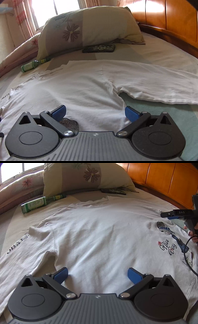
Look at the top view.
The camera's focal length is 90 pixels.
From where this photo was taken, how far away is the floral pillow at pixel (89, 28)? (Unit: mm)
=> 421 millimetres
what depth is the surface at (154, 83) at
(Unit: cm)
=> 18.6 centimetres
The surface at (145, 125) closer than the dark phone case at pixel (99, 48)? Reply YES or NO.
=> YES
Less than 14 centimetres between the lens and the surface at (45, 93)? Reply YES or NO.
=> NO
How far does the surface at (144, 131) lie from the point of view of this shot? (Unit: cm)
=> 5.5 centimetres
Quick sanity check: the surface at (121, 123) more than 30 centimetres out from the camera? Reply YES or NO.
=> NO
